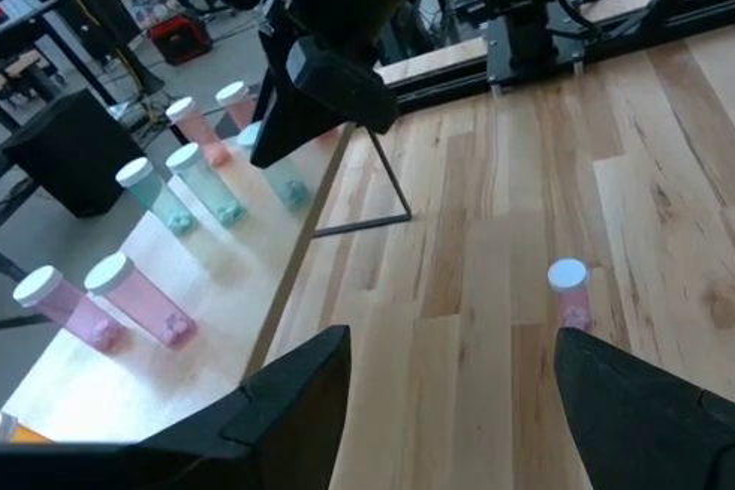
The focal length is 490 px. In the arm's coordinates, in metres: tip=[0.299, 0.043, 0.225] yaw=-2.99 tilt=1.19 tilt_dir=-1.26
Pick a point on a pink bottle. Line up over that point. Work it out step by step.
Pink bottle: pixel (47, 294)
Going straight down, the gripper lands: below the image
Error right in the image ≈ -0.269 m
Error up in the image ≈ 0.134 m
Image right, in the arm's axes = (cos(yaw), sin(yaw)) = (cos(-2.99), sin(-2.99)) = (-0.989, -0.151)
Image up, in the arm's axes = (-sin(yaw), cos(yaw)) = (0.151, -0.989)
Move = error right × image right + error up × image up = -0.269 × (-0.989, -0.151) + 0.134 × (0.151, -0.989) = (0.286, -0.092) m
Goal = tip + move = (0.299, 0.043) + (0.286, -0.092) = (0.585, -0.049) m
Length of the move = √(0.286² + (-0.092)²) = 0.300 m
Lined up before moving (within 0.02 m)? 0.300 ≥ 0.02, so no
